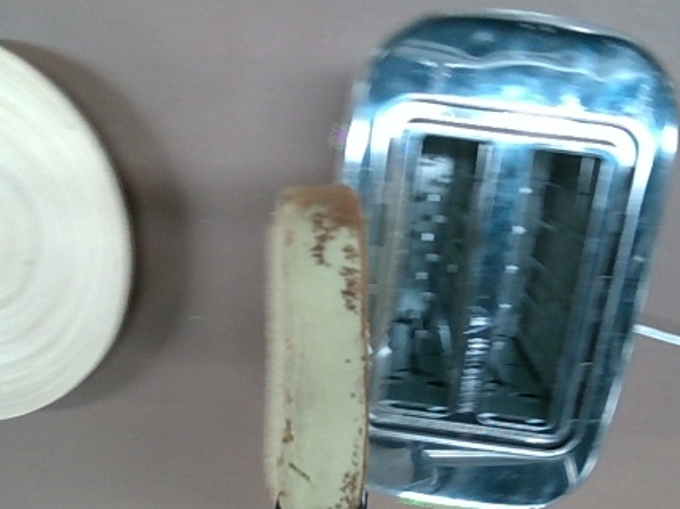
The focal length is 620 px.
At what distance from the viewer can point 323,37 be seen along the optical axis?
1.497 feet

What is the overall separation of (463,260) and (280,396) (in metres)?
0.196

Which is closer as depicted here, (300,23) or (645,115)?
(645,115)

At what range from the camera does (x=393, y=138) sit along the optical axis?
0.947ft

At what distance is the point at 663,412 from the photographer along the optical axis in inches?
19.02

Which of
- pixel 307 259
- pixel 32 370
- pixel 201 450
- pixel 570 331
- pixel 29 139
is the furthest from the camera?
pixel 201 450

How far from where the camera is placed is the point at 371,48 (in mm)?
454

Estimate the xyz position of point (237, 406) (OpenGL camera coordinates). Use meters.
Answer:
(-0.087, -0.128, -0.517)

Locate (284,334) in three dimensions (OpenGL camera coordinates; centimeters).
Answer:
(-1.1, -1.6, -12.6)

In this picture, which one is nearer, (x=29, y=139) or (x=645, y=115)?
(x=645, y=115)

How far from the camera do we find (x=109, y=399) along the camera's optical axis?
20.80 inches

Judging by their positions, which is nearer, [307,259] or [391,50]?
[307,259]

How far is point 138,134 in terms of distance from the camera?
1.586 feet

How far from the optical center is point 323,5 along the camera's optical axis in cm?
45.2

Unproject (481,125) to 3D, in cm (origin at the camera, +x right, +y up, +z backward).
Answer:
(6.4, 5.8, -28.3)

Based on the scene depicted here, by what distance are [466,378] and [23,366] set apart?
37.3 centimetres

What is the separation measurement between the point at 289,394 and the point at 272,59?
0.380 metres

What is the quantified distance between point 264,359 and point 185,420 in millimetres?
91

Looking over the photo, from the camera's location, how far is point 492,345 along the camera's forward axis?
11.95 inches

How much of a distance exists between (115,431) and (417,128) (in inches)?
15.68

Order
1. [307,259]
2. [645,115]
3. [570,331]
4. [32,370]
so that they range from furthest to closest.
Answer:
[32,370]
[570,331]
[645,115]
[307,259]

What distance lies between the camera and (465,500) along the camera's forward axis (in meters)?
0.320

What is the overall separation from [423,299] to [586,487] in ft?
0.796
